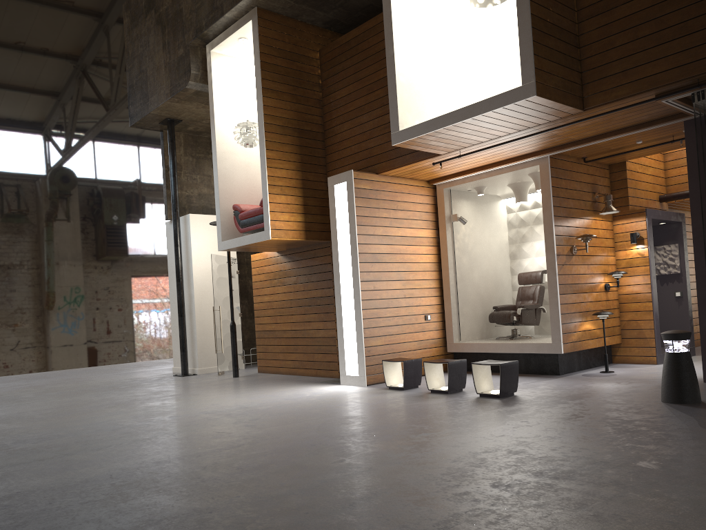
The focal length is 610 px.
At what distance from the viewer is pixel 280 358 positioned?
11.1 meters

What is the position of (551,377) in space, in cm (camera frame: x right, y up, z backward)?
(272, -112, -837)

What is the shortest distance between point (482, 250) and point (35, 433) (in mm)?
7069

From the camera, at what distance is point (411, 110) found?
24.7ft

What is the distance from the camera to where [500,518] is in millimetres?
3084

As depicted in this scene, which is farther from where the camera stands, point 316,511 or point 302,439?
point 302,439

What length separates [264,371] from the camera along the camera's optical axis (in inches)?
453

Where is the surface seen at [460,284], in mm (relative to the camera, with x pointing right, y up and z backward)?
(1726, 175, -9832)

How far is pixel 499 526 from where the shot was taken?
9.79ft

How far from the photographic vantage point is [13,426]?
7.03m

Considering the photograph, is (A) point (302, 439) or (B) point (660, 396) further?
(B) point (660, 396)

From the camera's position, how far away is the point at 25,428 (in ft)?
22.4

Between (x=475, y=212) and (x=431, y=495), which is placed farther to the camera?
(x=475, y=212)

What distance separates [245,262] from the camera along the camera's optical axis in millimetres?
13821

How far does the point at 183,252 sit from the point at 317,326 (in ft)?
12.7

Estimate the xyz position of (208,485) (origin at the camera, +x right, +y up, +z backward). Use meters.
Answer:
(-0.96, -1.26, -4.04)

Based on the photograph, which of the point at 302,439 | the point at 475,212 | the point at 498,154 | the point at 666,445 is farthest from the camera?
the point at 475,212

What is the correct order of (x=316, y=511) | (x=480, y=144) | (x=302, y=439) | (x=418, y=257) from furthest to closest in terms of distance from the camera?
(x=418, y=257)
(x=480, y=144)
(x=302, y=439)
(x=316, y=511)

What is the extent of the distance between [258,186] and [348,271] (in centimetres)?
296

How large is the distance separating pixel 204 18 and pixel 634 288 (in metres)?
7.99

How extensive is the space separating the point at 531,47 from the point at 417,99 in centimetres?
188

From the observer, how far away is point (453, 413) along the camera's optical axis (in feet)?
20.0

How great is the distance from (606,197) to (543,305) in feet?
7.18
